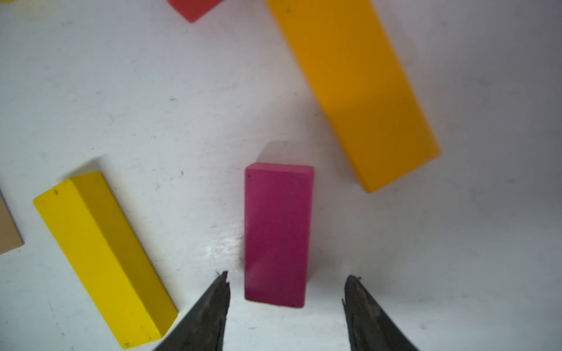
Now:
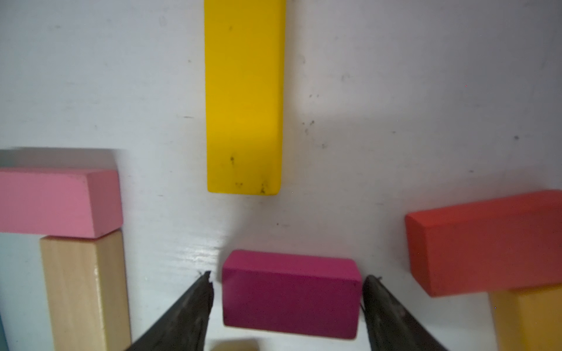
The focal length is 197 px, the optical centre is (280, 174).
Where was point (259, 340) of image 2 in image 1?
[98, 161]
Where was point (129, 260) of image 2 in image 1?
out of view
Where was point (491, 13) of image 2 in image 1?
out of view
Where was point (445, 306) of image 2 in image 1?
[240, 49]
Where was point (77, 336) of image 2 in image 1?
out of view
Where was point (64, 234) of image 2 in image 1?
out of view
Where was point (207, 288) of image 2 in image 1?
on the gripper
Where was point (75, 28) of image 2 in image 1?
out of view
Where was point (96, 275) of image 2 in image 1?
out of view
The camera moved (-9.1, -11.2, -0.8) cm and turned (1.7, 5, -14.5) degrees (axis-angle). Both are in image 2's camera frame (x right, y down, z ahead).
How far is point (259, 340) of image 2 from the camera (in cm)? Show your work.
Same point in image 1: (98, 161)
Lens distortion: small, but non-square pixels can throw off triangulation
Depth by eye: about 10.6 cm
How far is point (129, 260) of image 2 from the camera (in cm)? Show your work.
Same point in image 1: out of view, so can't triangulate
Depth by eye: about 10.8 cm
